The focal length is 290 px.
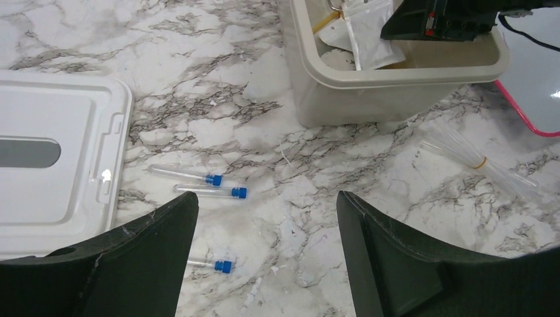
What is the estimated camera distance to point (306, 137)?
15.07 inches

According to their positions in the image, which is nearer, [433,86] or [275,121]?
[433,86]

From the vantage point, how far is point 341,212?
141 millimetres

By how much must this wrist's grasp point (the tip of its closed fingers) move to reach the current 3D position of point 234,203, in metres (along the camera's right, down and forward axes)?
(-0.050, 0.031, 0.191)

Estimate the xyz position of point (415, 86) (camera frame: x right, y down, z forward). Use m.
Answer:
(0.130, -0.075, 0.280)

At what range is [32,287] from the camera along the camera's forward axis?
4.9 cm

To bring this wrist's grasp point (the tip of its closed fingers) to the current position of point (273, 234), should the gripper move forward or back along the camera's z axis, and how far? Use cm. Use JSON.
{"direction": "forward", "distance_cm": 18.6}

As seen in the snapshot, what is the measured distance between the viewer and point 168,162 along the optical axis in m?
0.34

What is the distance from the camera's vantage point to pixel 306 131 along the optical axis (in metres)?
0.39

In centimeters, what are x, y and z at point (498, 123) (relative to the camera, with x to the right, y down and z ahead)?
(33.6, -5.9, 44.1)

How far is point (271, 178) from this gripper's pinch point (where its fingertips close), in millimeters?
208

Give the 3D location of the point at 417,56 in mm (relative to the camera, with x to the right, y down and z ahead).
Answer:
(188, -147, 396)

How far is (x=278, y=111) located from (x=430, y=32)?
19.7cm

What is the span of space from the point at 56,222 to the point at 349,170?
336 mm

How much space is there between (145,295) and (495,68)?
34.1 centimetres

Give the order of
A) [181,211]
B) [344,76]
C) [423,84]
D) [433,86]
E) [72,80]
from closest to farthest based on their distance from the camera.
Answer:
[181,211] < [344,76] < [423,84] < [433,86] < [72,80]

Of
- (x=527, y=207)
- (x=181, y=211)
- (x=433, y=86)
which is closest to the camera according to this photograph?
(x=181, y=211)

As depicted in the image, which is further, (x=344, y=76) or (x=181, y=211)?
(x=344, y=76)

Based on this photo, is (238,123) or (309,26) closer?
(309,26)

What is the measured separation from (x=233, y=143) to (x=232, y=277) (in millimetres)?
158

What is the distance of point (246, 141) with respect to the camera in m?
0.37

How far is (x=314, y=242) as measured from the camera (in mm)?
339

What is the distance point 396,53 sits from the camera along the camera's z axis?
0.35 m

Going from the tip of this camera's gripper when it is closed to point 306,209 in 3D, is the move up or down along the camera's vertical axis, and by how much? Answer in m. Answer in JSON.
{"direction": "down", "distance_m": 0.040}

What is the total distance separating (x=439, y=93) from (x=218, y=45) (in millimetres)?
297

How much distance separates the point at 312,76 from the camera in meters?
0.25

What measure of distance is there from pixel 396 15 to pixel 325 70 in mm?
145
